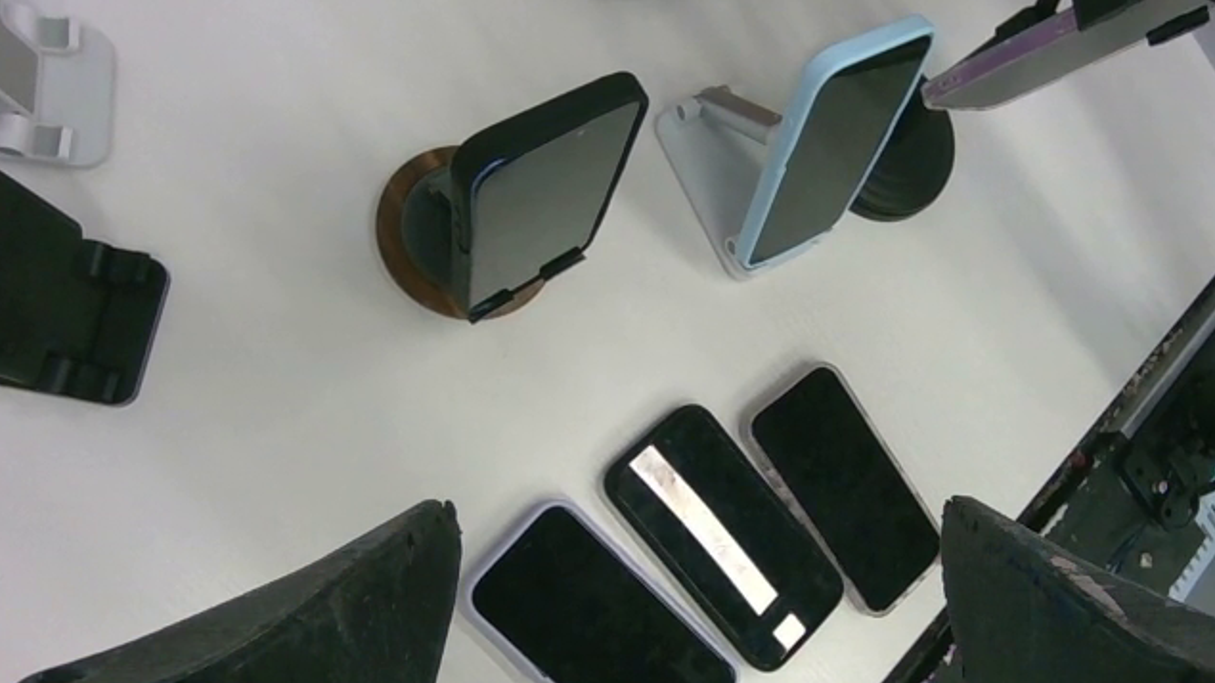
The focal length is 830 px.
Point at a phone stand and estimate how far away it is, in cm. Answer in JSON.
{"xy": [22, 305], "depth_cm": 31.1}
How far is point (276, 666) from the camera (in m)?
0.085
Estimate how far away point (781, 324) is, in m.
0.505
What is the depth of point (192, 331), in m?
0.385
